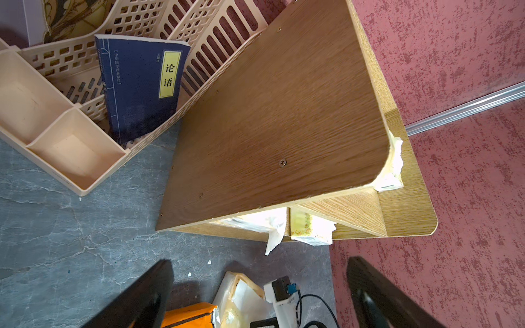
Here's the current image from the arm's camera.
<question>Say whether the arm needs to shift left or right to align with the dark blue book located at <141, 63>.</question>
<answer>Left.</answer>
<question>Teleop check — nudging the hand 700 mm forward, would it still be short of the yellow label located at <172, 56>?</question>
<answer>No.</answer>
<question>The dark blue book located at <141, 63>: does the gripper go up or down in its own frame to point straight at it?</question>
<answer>Up.</answer>
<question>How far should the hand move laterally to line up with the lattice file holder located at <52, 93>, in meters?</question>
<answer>0.281 m to the left.</answer>
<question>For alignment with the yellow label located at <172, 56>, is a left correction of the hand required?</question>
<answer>Yes.</answer>
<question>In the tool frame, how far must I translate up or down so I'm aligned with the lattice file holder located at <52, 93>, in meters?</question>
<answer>0.054 m up.</answer>
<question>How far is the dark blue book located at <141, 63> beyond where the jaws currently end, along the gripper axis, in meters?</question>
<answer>Approximately 0.257 m.</answer>
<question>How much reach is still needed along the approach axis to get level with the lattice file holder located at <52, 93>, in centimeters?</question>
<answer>Approximately 19.8 cm.</answer>
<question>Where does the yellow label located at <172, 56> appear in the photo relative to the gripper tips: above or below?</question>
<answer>Above.</answer>
